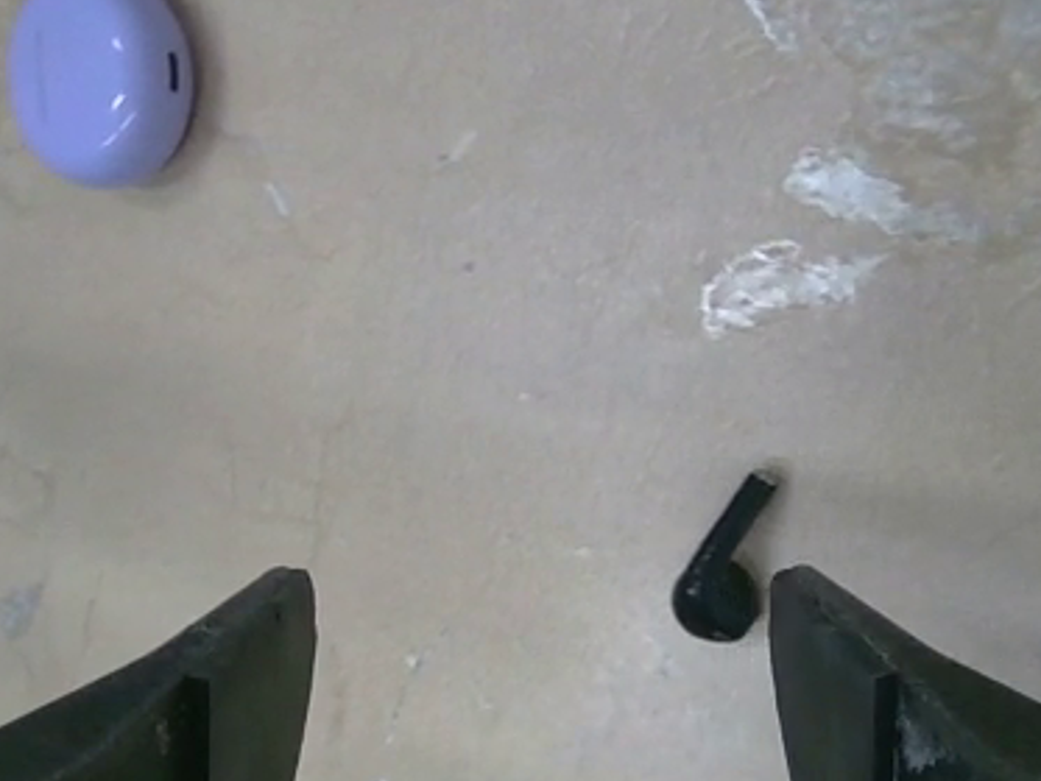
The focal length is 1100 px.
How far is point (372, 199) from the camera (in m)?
0.235
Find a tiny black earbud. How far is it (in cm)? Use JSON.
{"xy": [713, 595], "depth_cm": 20.2}
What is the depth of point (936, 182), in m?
0.179
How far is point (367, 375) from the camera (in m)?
0.244
